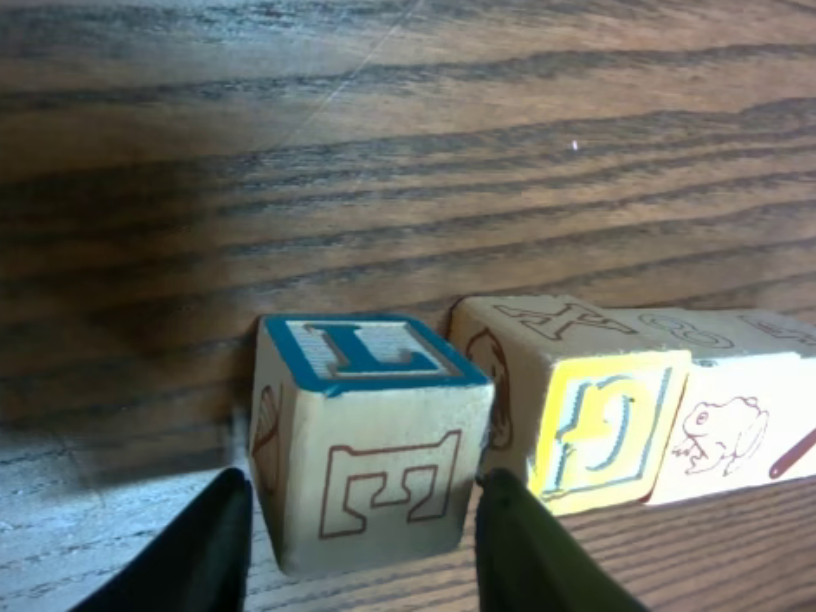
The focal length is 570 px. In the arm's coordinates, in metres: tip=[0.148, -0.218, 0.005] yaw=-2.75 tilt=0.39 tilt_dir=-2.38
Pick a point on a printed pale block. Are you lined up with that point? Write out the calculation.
Printed pale block: pixel (783, 380)
Spot straight below the gripper: (350, 500)
Offset right in the image ≈ 0.081 m
Offset up in the image ≈ 0.015 m
Image right, in the arm's axes = (cos(yaw), sin(yaw)) = (cos(-2.75), sin(-2.75)) = (-0.924, -0.382)
Image up, in the arm's axes = (-sin(yaw), cos(yaw)) = (0.382, -0.924)
Move = offset right * image right + offset up * image up = 0.081 * (-0.924, -0.382) + 0.015 * (0.382, -0.924) = (-0.069, -0.045) m
New position = tip + move = (0.148, -0.218) + (-0.069, -0.045) = (0.079, -0.263) m
Distance to move = sqrt((-0.069)^2 + (-0.045)^2) = 0.082 m
Lined up (within 0.02 m)? 0.082 >= 0.02, so no
